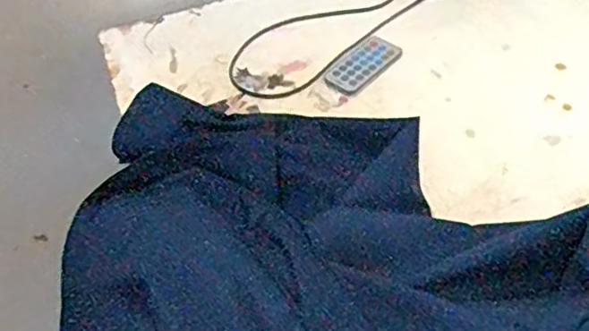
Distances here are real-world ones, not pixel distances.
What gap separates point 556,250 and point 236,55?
376 mm

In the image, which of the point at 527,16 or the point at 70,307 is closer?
the point at 70,307

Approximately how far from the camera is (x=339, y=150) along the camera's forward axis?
51.1 cm

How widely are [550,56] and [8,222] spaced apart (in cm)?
74.4

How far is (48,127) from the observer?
84.1cm

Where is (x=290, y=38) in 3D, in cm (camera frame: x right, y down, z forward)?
(-0.4, -13.5, 66.3)

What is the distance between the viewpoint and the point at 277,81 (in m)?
0.628

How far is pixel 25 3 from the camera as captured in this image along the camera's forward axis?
0.676 m

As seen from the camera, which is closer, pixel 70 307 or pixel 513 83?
pixel 70 307

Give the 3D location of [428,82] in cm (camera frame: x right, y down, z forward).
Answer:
(13.2, -8.2, 61.5)

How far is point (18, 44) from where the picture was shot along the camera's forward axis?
0.722m

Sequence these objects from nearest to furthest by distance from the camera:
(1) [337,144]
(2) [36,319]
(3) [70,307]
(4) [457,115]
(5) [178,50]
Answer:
(3) [70,307] → (1) [337,144] → (4) [457,115] → (5) [178,50] → (2) [36,319]

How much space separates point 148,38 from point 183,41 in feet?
0.142

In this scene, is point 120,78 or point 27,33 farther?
point 27,33

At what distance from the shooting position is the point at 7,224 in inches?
35.22

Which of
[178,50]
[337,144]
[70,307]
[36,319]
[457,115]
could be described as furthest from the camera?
[36,319]

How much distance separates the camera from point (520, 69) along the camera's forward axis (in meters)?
0.621

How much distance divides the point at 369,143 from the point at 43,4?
0.414 metres

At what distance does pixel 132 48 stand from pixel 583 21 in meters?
0.483

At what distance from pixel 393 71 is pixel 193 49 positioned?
21.1 centimetres

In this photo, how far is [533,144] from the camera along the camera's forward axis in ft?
1.829

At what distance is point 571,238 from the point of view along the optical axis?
42.3 cm

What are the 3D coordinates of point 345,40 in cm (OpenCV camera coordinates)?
(5.3, -13.1, 65.6)
